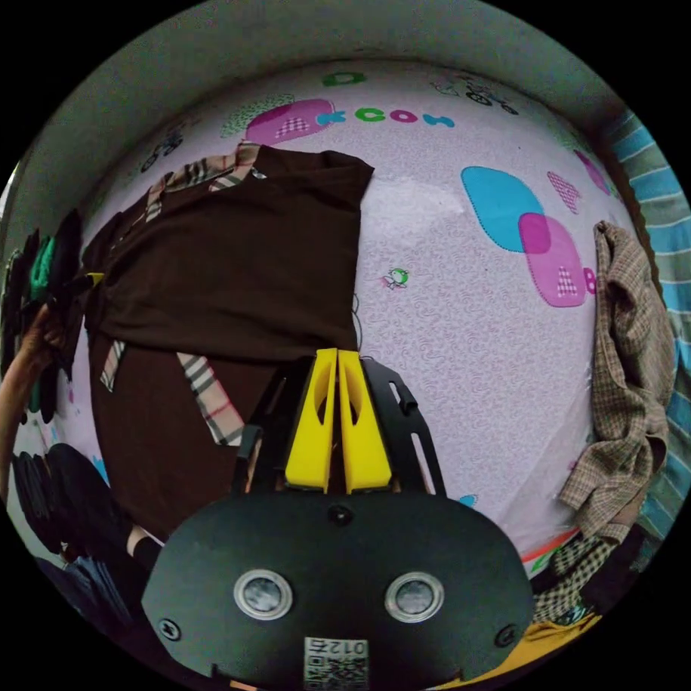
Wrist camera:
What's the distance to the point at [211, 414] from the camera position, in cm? 19.9 cm from the camera.
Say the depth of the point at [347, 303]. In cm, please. That's 19.4 cm.
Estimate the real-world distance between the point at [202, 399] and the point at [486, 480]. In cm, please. 34.2 cm
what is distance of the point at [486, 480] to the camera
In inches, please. About 7.3 in.
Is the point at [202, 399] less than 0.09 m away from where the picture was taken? No
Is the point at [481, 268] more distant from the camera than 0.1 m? Yes
